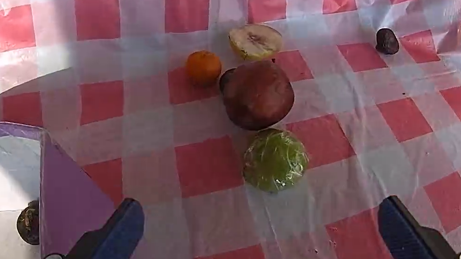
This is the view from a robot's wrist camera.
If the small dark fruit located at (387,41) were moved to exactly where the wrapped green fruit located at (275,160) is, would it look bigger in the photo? Yes.
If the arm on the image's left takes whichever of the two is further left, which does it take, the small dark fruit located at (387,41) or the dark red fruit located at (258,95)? The dark red fruit.
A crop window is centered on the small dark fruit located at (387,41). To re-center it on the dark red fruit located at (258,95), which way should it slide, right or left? Left.
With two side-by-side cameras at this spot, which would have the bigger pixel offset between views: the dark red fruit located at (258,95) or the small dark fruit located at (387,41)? The dark red fruit.
